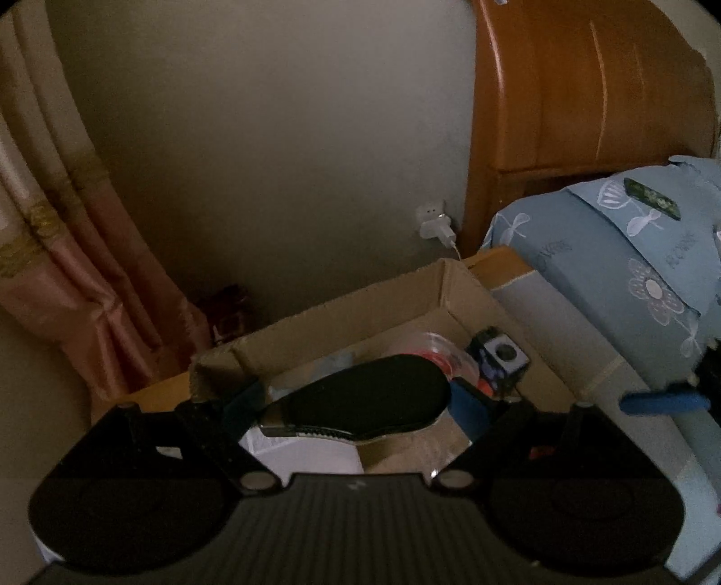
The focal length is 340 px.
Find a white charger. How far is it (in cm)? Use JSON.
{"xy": [435, 223], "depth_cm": 86.8}
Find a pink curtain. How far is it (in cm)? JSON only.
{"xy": [90, 270], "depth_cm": 32.8}
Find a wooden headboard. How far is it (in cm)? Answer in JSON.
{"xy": [586, 90], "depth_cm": 52.8}
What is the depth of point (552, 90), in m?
0.51
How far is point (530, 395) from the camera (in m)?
0.24
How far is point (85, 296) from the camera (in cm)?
34.3
